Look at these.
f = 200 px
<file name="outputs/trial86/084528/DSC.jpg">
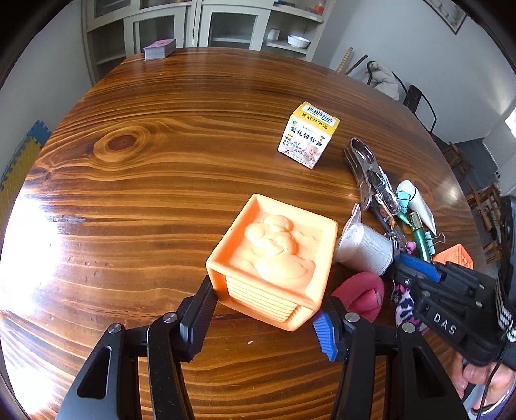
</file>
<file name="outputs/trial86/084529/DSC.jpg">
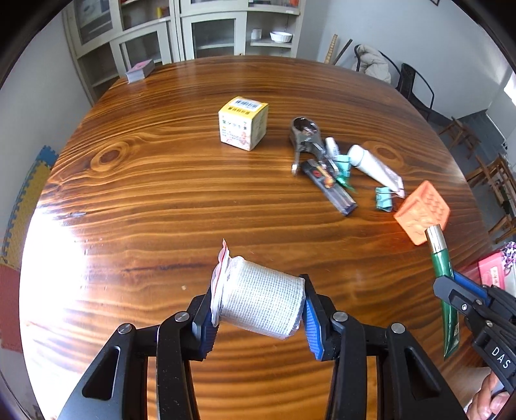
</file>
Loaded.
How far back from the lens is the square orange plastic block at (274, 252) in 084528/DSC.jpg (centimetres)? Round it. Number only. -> 9
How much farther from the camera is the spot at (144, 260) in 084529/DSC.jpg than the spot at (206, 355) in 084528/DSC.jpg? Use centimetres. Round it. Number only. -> 5
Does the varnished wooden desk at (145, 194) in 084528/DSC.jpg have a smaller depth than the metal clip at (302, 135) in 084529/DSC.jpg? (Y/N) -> Y
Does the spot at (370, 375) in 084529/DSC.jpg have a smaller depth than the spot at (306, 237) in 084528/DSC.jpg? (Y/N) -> N
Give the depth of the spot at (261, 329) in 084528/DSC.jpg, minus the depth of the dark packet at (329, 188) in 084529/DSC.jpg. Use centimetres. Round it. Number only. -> -8
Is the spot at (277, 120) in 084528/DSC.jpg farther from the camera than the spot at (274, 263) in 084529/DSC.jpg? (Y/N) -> Y
